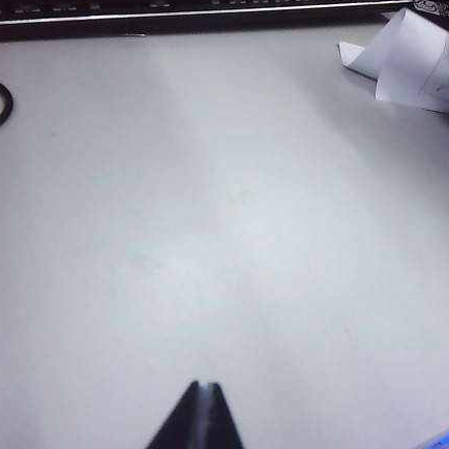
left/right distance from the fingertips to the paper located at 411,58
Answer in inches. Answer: Something like 5.3 inches right.
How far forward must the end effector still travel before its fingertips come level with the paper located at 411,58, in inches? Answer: 12.6 inches more.
